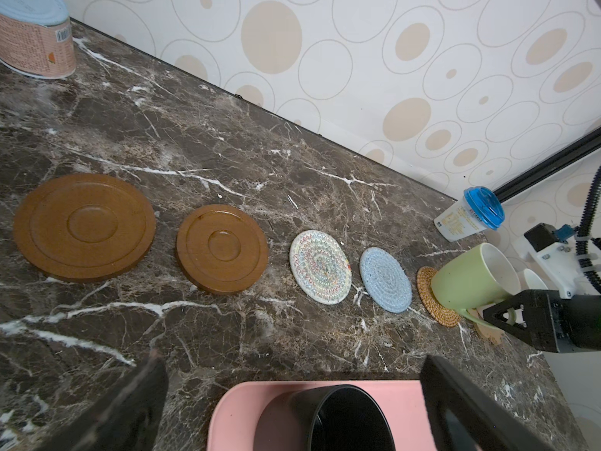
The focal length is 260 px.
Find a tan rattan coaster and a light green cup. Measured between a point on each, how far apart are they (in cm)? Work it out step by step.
Tan rattan coaster: at (430, 302), depth ≈ 45.9 cm
Light green cup: at (472, 280), depth ≈ 39.6 cm
Difference in the image plane ≈ 5.7 cm
Depth difference = 45.9 - 39.6 = 6.3 cm
Straight-line distance = sqrt(difference in the image plane^2 + depth difference^2) = sqrt(5.7^2 + 6.3^2) = 8.5 cm
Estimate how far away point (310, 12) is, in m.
0.420
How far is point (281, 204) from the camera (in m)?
0.402
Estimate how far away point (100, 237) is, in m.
0.250
